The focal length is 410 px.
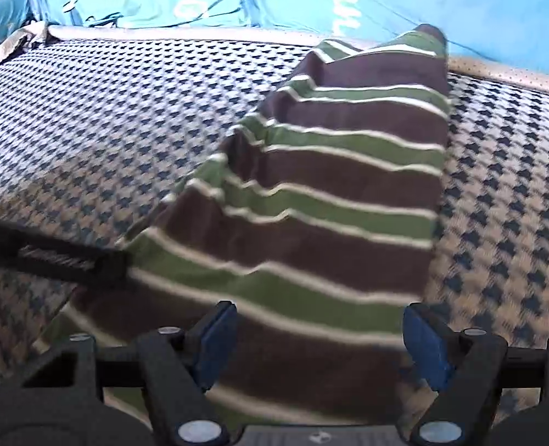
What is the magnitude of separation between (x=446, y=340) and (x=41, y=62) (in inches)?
32.71

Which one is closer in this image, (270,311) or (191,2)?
(270,311)

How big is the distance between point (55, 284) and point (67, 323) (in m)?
0.051

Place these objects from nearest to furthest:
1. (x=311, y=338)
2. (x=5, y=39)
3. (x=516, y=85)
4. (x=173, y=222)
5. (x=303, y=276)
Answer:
(x=311, y=338)
(x=303, y=276)
(x=173, y=222)
(x=516, y=85)
(x=5, y=39)

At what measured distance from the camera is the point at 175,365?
0.079 metres

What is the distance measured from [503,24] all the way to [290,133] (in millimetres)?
321

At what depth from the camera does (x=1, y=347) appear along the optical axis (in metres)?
0.225

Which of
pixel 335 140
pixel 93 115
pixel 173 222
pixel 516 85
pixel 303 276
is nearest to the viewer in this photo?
pixel 303 276

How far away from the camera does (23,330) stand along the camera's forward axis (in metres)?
0.226

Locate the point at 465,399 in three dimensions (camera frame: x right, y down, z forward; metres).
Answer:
(0.032, 0.031, 0.061)

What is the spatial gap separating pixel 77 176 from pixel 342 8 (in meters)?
0.403

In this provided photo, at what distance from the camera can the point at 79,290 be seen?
0.227 meters

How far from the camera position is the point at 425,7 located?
1.459ft

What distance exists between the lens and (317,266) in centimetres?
22.2

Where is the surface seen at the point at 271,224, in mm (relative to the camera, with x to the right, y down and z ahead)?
(-2, 1, 257)

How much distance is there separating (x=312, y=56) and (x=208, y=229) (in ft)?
0.767

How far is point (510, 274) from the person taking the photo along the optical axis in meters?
0.211

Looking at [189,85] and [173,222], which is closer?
[173,222]

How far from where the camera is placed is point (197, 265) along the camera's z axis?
0.237m

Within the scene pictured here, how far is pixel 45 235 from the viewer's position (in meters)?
0.156

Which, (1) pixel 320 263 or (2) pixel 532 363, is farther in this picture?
(1) pixel 320 263

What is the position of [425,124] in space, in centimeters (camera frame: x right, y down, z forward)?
(12.2, -8.1, 31.2)

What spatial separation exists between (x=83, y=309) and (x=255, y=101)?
0.279 meters
